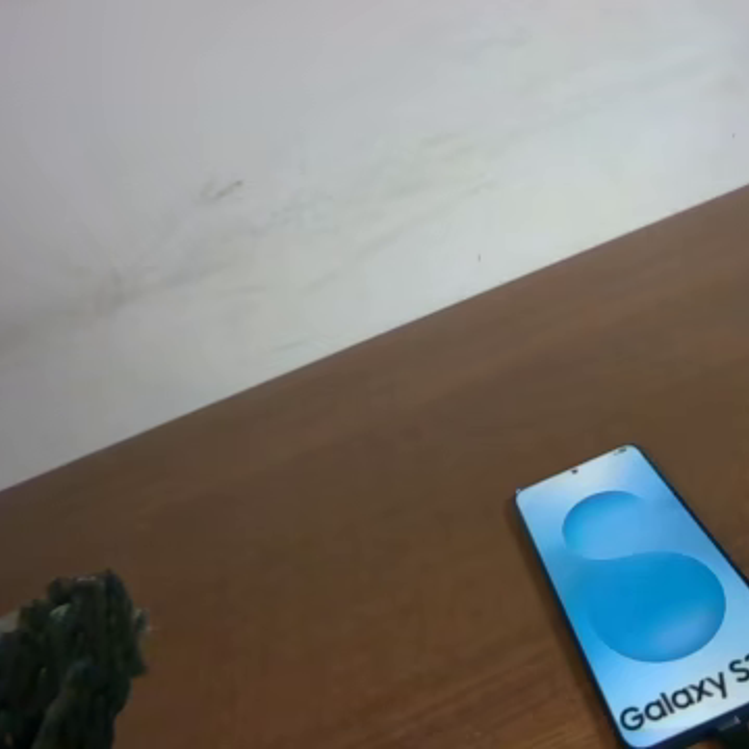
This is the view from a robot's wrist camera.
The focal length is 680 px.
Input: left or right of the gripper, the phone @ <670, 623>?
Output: Right
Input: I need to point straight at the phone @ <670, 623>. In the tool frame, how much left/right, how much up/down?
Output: Right by 8.3 cm, then down by 13.7 cm
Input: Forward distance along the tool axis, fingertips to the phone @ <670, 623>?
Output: Roughly 13.0 cm
